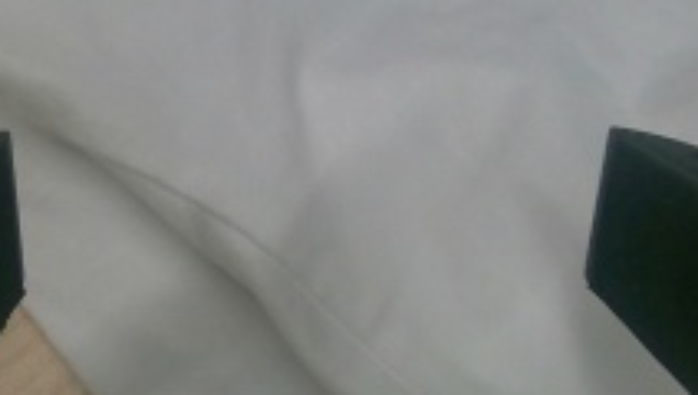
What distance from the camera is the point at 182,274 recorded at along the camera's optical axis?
0.147 m

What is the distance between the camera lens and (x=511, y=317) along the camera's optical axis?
15.6 centimetres

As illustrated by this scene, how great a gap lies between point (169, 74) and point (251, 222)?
40mm

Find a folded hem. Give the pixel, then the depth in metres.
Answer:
[189,209], 0.152 metres

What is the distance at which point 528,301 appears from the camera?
158 mm

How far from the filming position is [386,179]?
6.44 inches

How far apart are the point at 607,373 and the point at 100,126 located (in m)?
0.116

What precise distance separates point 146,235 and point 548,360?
85 mm

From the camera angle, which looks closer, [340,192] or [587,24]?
[340,192]

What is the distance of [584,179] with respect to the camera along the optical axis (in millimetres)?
172

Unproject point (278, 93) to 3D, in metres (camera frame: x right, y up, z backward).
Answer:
(-0.017, 0.024, -0.167)

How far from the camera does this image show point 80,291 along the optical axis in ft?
0.465

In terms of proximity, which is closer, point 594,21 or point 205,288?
point 205,288

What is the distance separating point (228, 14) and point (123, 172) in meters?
0.049

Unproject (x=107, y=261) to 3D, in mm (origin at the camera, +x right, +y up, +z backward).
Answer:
(-51, -14, -145)

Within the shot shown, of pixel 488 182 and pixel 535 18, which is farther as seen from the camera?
pixel 535 18

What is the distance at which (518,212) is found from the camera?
16.6cm

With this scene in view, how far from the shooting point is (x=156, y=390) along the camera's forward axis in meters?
0.138
